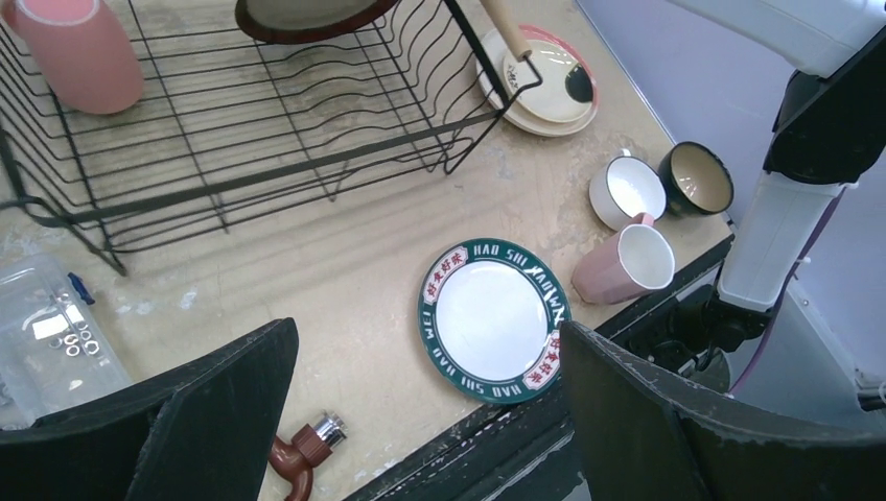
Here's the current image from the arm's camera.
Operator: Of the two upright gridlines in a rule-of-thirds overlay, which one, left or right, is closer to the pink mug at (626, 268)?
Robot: right
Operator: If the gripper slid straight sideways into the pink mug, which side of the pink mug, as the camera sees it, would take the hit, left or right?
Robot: left
